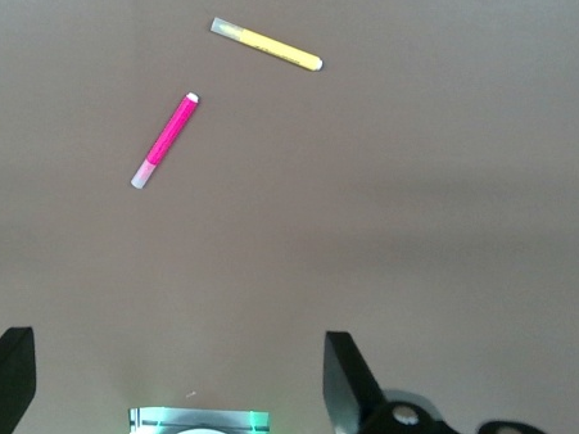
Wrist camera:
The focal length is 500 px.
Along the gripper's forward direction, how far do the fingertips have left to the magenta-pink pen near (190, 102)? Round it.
43 centimeters
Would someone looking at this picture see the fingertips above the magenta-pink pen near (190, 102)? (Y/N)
N
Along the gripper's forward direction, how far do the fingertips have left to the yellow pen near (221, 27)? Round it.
42 centimeters
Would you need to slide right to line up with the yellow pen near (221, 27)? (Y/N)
Y
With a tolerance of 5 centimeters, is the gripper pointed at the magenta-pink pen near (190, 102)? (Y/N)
N
